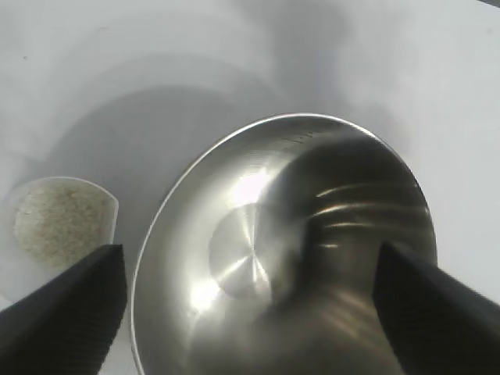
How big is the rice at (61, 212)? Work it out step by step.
True size: about 5.9 cm
Edges: (52, 266), (67, 182)
Size in the image = sqrt((67 - 52)^2 + (266 - 182)^2) = 85 px
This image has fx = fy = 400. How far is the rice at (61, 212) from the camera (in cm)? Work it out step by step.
Distance = focal length * true size / size in the image = 400 * 5.9 / 85 = 27.8 cm
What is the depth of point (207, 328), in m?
0.31
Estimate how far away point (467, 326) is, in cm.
7.7
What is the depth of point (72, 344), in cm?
9.0
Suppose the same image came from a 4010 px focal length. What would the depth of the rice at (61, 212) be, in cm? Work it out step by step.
Distance = focal length * true size / size in the image = 4010 * 5.9 / 85 = 278.3 cm
